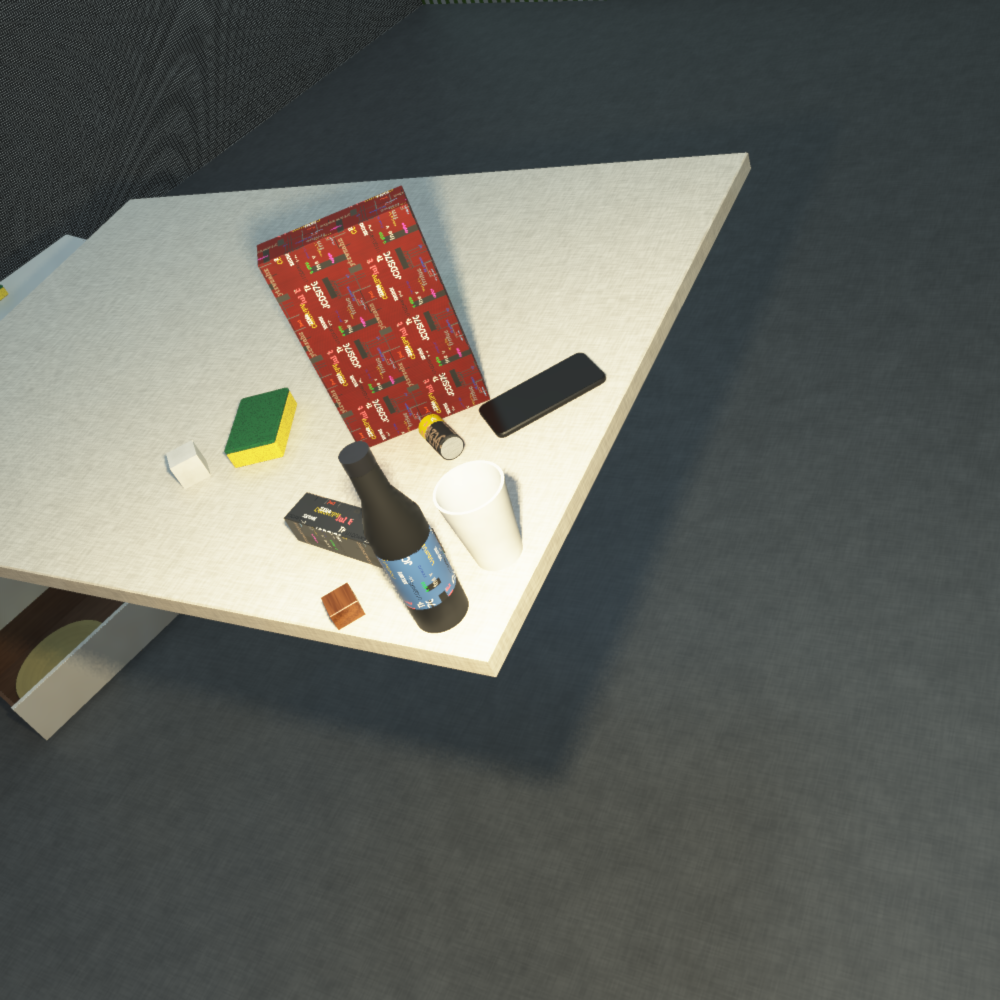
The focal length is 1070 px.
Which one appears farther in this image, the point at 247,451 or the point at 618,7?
the point at 618,7

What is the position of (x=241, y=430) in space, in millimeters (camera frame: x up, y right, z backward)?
(93, -345, -1426)

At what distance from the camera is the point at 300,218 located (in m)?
1.912

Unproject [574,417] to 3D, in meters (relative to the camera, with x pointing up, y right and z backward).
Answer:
(0.098, 0.089, -1.273)

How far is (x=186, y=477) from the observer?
4.657 ft

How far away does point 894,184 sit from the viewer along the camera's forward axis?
291.8 cm

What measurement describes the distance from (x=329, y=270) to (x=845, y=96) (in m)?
2.683

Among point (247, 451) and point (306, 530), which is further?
point (247, 451)

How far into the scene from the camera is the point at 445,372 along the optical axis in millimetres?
1312

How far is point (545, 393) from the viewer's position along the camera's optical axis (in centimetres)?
131.1

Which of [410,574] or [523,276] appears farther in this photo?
[523,276]

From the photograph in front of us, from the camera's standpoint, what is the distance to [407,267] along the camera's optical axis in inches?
47.73

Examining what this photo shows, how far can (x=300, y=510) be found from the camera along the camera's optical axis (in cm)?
124.8

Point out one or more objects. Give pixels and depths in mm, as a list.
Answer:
- bottle [405,545]: 1013 mm
- box [374,317]: 1244 mm

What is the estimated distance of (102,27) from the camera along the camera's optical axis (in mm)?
4209

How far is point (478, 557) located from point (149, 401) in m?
0.746

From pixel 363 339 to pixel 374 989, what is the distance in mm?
1127

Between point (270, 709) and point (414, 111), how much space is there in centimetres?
290.4
